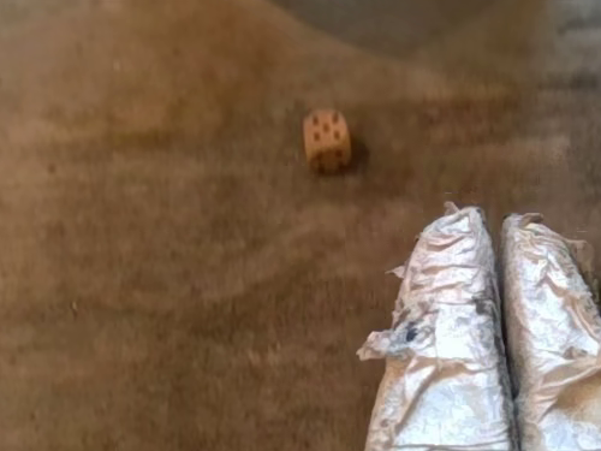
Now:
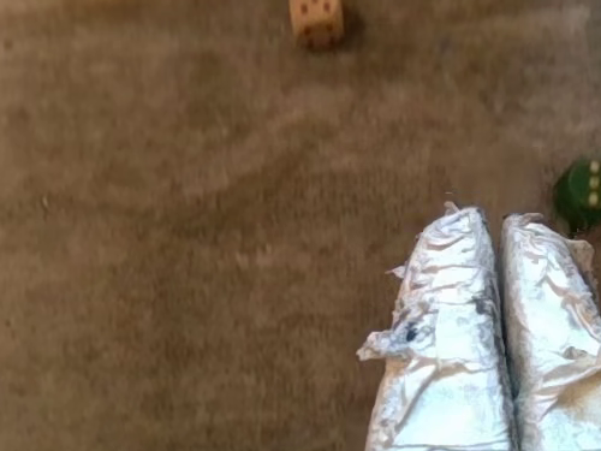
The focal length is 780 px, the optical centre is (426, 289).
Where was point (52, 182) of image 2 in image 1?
[82, 288]
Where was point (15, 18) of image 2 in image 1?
[59, 147]
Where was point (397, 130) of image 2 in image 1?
[398, 242]
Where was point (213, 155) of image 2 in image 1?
[230, 264]
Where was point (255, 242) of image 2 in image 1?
[266, 341]
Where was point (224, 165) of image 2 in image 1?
[240, 273]
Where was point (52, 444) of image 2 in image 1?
out of view
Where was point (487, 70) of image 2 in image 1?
[479, 190]
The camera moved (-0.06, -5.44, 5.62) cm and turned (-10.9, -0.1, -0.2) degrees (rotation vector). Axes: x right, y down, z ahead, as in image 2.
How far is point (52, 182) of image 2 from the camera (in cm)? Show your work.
In image 1: (82, 288)
Lens distortion: small
Corrected for the turn = (82, 288) rotated by (10.9, 0.1, 0.2) degrees = (77, 137)
Parallax in y = 137 - 182 = -45 px
Pixels from centre = 137 - 289 = -152 px
Depth = (focal length * move down - pixels from centre * move ahead) / parallax = (780 * (-5.44) - (-152) * 5.62) / (-45) = (-4243.2 - (-854.24)) / (-45) = -3388.96 / (-45) = 75.3 cm
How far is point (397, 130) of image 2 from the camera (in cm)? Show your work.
In image 1: (398, 242)
Lens distortion: small
Corrected for the turn = (398, 242) rotated by (10.9, 0.1, 0.2) degrees = (399, 89)
Parallax in y = 89 - 130 = -41 px
Pixels from centre = 89 - 289 = -200 px
Depth = (focal length * move down - pixels from centre * move ahead) / parallax = (780 * (-5.44) - (-200) * 5.62) / (-41) = (-4243.2 - (-1124)) / (-41) = -3119.2 / (-41) = 76.1 cm
